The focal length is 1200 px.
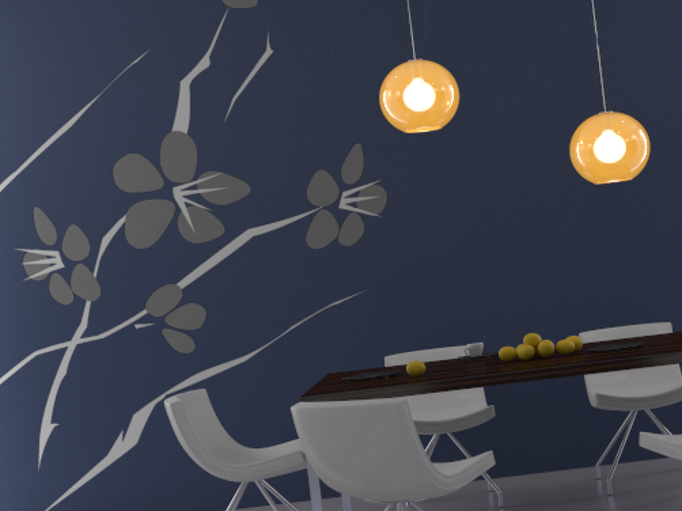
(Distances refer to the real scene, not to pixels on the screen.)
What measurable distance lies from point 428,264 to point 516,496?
1.45 meters

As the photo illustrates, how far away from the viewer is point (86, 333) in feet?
23.2

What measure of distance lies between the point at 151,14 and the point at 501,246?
2404 millimetres

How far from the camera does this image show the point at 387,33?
6.94m

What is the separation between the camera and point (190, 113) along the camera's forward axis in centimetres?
704

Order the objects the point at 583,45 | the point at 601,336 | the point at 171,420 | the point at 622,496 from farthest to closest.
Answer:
1. the point at 583,45
2. the point at 601,336
3. the point at 622,496
4. the point at 171,420

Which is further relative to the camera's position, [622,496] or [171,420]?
[622,496]

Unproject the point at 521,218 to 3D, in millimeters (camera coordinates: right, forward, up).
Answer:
(1032, 6857, 215)

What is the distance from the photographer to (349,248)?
694 cm

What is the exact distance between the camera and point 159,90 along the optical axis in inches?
278

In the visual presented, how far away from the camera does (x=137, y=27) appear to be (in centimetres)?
707

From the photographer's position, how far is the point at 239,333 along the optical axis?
700 centimetres

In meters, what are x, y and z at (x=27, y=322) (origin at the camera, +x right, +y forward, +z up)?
(-1.78, 7.11, -0.39)

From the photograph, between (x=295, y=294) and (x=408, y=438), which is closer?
(x=408, y=438)

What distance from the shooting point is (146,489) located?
23.1ft

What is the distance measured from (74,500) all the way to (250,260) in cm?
172

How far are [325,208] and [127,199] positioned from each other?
44.8 inches

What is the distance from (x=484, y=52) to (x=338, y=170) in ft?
3.52

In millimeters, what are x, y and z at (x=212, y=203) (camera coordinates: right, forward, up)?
(-728, 7018, 298)

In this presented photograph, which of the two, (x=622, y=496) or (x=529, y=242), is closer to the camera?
(x=622, y=496)

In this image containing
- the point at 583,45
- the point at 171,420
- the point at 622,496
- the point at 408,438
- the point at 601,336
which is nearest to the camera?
the point at 408,438

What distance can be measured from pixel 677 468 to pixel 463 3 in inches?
113

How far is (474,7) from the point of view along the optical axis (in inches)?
271
